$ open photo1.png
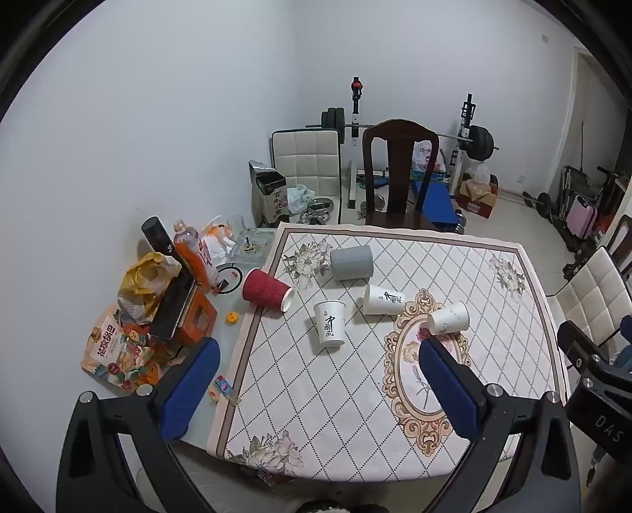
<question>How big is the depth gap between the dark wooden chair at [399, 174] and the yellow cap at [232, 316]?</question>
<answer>Close to 632 millimeters.</answer>
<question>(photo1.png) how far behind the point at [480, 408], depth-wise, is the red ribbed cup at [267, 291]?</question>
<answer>513 millimeters farther.</answer>
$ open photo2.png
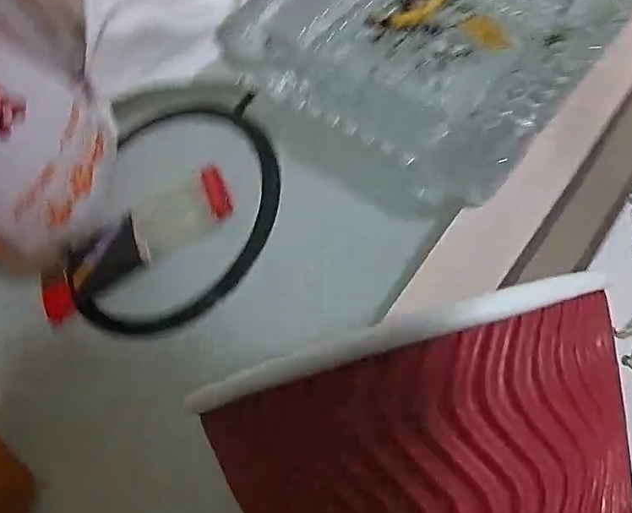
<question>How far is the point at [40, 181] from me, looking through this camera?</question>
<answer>I'd say 170 millimeters.</answer>
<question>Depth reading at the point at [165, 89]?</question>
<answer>Somewhere near 229 millimeters.</answer>
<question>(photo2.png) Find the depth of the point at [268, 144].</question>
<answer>It's 213 millimeters away.</answer>
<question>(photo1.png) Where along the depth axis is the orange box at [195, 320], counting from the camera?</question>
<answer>About 512 millimeters.</answer>
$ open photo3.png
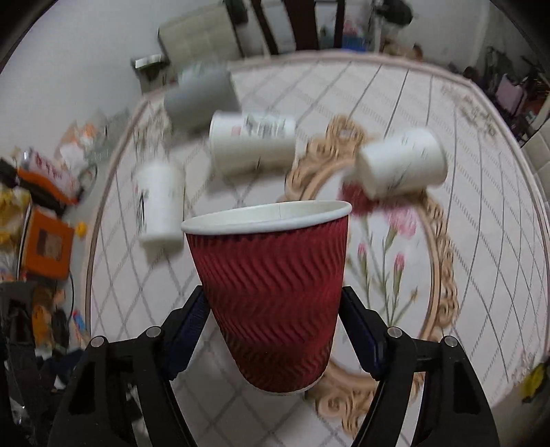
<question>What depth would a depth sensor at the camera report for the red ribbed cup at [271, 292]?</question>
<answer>That's 78 millimeters.</answer>
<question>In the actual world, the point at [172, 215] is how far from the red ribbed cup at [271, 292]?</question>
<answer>Somewhere around 180 millimeters.</answer>
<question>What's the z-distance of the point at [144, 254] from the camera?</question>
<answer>That's 252 millimeters.</answer>
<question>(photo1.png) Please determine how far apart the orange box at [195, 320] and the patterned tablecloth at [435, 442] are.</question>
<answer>roughly 601 millimeters</answer>
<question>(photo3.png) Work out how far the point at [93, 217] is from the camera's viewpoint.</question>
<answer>304 millimeters from the camera.</answer>
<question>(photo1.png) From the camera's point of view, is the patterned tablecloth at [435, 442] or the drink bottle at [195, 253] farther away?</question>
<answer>The drink bottle sits farther back.</answer>
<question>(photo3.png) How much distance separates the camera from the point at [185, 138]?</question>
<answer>Maybe 308 millimeters.</answer>
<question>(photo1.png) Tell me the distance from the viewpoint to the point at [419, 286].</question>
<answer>630 millimeters, roughly.</answer>
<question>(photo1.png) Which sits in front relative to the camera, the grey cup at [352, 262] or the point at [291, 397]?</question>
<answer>That would be the point at [291, 397].</answer>
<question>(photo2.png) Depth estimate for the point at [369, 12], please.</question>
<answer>Roughly 216 millimeters from the viewpoint.</answer>
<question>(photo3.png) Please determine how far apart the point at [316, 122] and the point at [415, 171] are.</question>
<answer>roughly 162 millimeters</answer>
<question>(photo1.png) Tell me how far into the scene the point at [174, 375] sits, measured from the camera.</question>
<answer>Estimated at 79 millimeters.</answer>
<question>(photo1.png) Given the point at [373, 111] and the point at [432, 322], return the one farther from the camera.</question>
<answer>The point at [373, 111] is further away.</answer>
